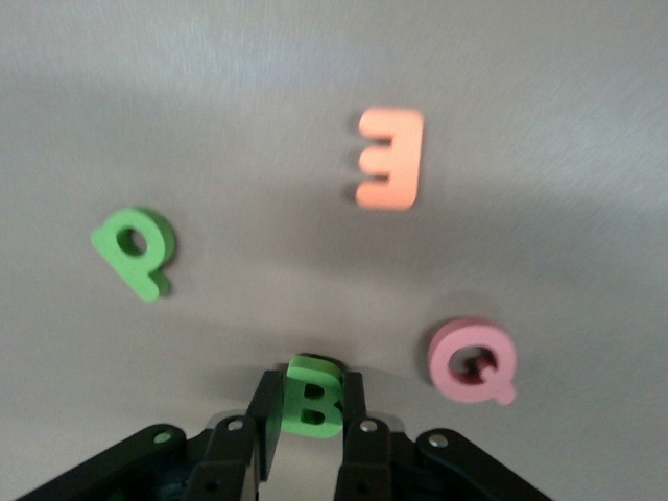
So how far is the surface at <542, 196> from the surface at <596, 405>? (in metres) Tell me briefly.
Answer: The real-world distance between the surface at <542, 196> and the surface at <596, 405> is approximately 0.091 m.
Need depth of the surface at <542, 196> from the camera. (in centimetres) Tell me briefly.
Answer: The camera sees the surface at <542, 196> at a depth of 14.2 cm.
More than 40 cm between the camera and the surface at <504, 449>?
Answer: No.
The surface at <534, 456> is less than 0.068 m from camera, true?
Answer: No.
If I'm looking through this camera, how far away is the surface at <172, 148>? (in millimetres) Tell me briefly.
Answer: From the lens, the surface at <172, 148> is about 142 mm away.
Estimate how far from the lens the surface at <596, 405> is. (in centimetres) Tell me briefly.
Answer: In camera coordinates, the surface at <596, 405> has a depth of 16.3 cm.
